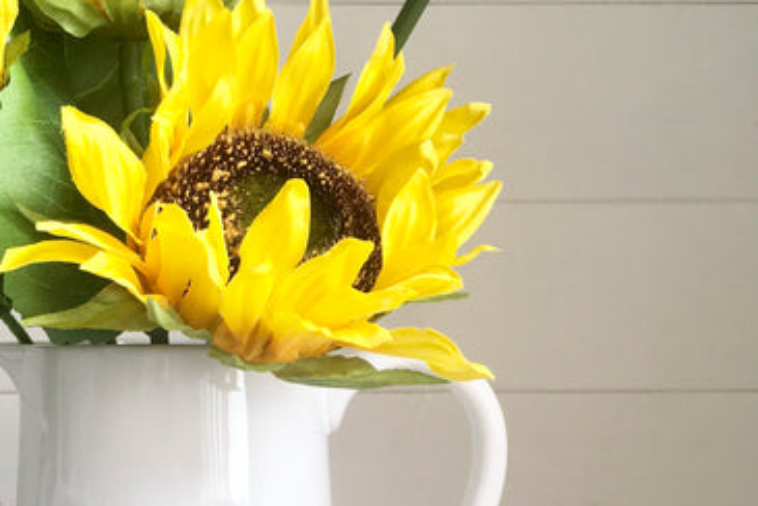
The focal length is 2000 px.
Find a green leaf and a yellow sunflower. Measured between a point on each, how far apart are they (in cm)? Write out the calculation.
Green leaf: at (36, 181), depth ≈ 65.0 cm
Yellow sunflower: at (276, 195), depth ≈ 62.3 cm
Difference across the image ≈ 7.8 cm
Depth difference = 65.0 - 62.3 = 2.7 cm
Distance = sqrt(difference across the image^2 + depth difference^2) = sqrt(7.8^2 + 2.7^2) = 8.3 cm
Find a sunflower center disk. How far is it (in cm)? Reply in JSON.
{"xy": [261, 181], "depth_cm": 65.1}
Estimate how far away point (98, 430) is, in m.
0.682
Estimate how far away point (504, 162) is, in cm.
96.7
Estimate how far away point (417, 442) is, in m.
0.987
